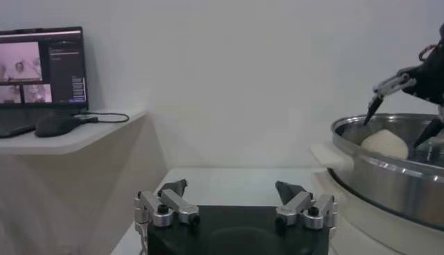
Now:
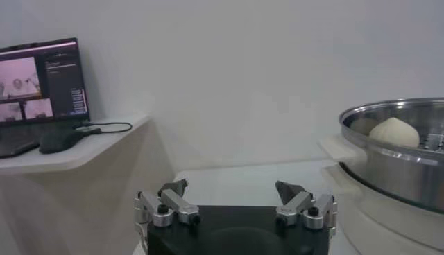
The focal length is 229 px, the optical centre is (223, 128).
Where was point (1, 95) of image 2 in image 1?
[2, 77]
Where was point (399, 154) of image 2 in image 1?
[386, 164]
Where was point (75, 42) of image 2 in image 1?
[81, 31]
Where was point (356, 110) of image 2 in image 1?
[349, 120]
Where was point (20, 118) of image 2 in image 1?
[19, 101]
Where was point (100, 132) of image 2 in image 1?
[98, 121]
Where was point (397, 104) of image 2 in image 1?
[388, 118]
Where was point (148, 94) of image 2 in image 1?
[148, 88]
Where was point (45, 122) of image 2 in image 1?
[43, 107]
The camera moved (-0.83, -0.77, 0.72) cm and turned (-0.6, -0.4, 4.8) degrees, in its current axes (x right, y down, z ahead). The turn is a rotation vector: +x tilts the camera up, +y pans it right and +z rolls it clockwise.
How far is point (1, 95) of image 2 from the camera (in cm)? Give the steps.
Same point in image 1: (2, 77)
Lens distortion: small
Without the rotation = (2, 77) rotated by (0.6, 0.4, -4.8) degrees = (1, 93)
Parallax in y = 93 − 95 = -2 px, too small to triangulate
Estimated depth ≈ 71.1 cm
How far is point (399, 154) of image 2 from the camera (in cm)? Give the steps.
Same point in image 1: (386, 164)
Lens distortion: small
Without the rotation = (386, 164) rotated by (0.6, 0.4, -4.8) degrees = (391, 148)
Parallax in x = 391 − 399 = -8 px, too small to triangulate
Estimated depth ≈ 27.5 cm
